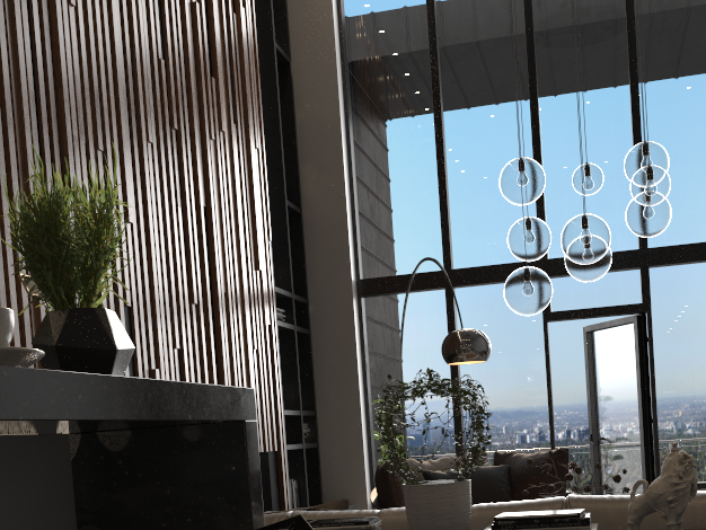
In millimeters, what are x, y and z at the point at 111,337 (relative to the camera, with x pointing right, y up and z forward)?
(-335, -100, 1384)

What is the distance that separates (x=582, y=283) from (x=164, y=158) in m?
4.29

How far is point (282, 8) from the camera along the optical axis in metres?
9.64

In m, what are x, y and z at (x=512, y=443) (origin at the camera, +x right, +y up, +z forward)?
(1.45, -1.60, 8.83)

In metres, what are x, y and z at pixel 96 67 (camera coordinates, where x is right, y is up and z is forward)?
(-1.31, 0.98, 5.40)

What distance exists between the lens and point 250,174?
297 inches

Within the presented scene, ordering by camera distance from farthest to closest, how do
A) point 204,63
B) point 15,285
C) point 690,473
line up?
point 204,63
point 15,285
point 690,473

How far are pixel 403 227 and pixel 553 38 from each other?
2.07m

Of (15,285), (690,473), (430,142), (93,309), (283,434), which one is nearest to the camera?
(93,309)

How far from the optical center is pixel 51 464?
1.48m

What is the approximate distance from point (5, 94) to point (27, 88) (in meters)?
0.23

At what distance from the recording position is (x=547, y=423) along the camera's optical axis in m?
8.78

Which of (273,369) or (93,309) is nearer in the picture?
(93,309)

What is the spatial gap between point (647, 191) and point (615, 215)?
4234mm

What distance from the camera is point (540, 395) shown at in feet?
29.0

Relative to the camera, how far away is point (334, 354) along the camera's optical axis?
29.8 feet

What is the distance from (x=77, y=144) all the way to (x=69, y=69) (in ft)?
1.17

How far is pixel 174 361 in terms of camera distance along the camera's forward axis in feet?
19.2

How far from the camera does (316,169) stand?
9.39m

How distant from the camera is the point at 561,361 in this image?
25846 mm

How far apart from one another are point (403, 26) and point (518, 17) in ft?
3.41

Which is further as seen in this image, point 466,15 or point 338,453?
point 466,15

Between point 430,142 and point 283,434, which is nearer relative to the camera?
point 283,434
